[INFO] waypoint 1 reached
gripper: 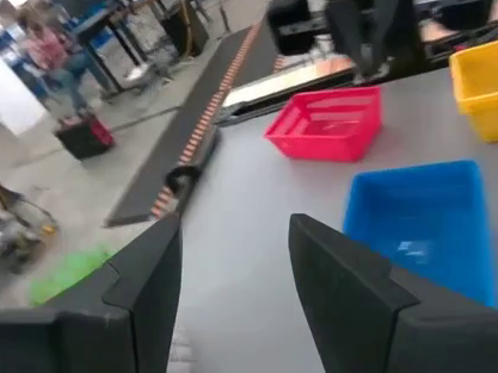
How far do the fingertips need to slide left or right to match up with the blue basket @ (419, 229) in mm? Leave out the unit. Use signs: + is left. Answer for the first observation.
-216
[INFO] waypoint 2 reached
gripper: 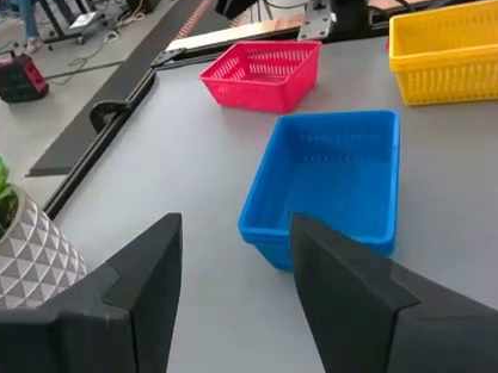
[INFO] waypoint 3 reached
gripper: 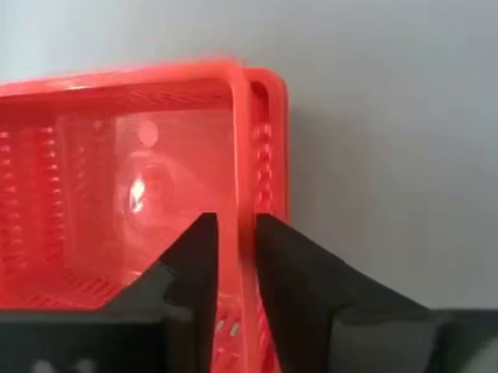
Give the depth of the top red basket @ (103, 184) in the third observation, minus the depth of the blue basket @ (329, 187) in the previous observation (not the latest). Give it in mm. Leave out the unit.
-180
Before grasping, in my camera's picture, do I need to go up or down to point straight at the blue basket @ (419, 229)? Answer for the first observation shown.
down
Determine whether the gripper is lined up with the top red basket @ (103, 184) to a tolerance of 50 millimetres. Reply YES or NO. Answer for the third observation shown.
NO
